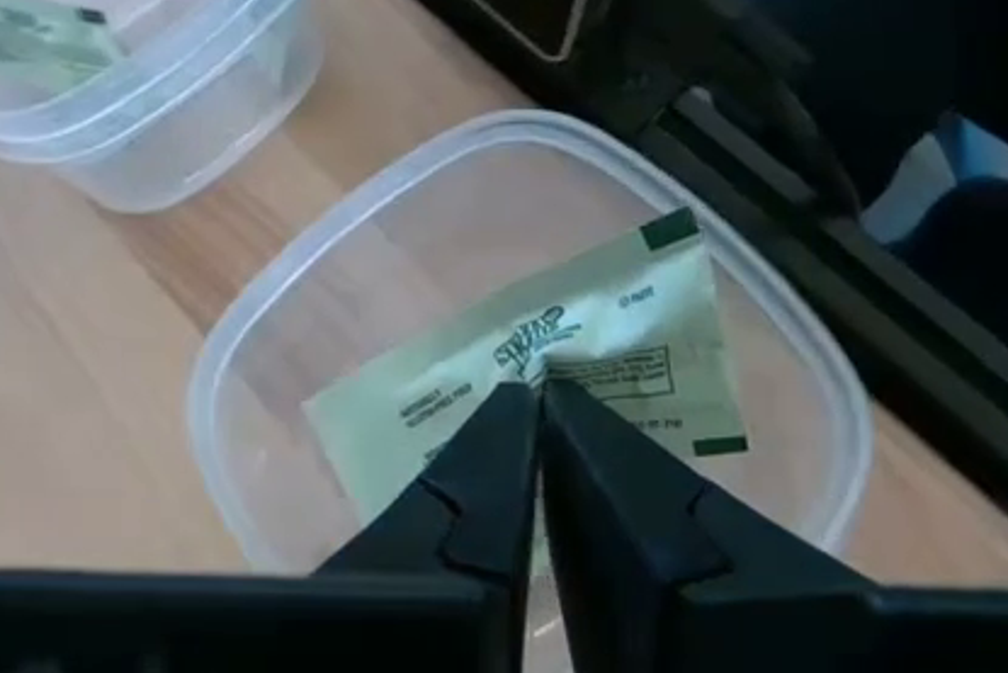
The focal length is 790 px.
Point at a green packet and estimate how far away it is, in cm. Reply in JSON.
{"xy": [608, 324], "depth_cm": 11.4}
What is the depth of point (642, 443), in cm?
8.4
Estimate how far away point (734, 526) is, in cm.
6.6
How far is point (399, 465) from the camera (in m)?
0.118
